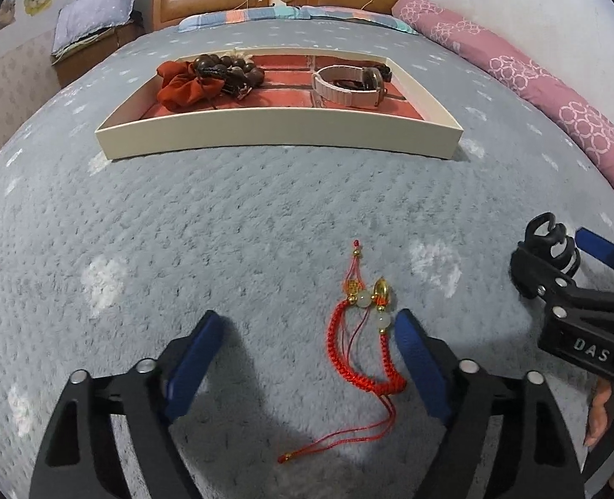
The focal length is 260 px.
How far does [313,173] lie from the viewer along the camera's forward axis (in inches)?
6.98

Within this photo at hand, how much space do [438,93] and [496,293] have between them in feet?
1.145

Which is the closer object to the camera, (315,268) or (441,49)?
(315,268)

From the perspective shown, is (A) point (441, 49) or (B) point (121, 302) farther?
(A) point (441, 49)

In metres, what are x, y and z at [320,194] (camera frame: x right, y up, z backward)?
(0.009, 0.035, -0.166)

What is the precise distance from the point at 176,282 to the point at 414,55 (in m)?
0.768

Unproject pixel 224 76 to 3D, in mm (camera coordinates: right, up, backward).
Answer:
(-89, 186, -226)

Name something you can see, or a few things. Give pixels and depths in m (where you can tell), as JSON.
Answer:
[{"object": "red scrunchie", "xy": [184, 84], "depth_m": 0.213}, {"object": "cream tray", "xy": [281, 130], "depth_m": 0.185}, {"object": "pale watch", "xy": [349, 82], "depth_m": 0.263}, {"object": "red cord bracelet", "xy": [363, 349]}]

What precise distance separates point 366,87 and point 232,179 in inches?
7.51

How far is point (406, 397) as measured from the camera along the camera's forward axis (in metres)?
0.098

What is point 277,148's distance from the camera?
0.632 ft

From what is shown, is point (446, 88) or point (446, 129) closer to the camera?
point (446, 129)

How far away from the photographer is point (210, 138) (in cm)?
18.5

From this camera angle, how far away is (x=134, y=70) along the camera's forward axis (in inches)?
16.22

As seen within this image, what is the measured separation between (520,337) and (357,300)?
0.111 metres

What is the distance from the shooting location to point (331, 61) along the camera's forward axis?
320 mm

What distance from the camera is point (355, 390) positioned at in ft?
0.329

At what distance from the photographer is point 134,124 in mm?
161
